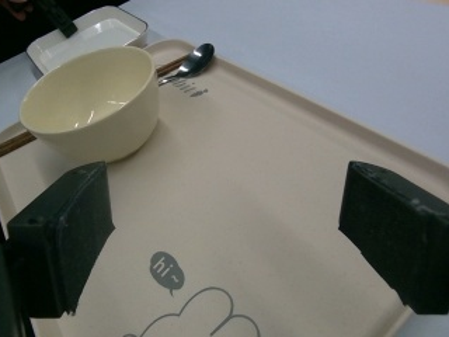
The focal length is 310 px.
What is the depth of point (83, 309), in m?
0.199
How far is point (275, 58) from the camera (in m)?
0.347
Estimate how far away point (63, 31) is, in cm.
46.0
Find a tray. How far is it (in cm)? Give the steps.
Pixel: (108, 27)
Endpoints: (28, 53), (140, 21)
Span in pixels = sqrt((140 - 28)^2 + (53 - 21)^2) = 116 px
Real span ≈ 17.6 cm
Distance from the camera = focal length * real span / span in pixels = 310 * 17.6 / 116 = 47.0 cm
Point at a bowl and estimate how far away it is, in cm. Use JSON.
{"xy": [90, 106], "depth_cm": 31.8}
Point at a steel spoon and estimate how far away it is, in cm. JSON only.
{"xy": [199, 58], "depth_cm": 34.5}
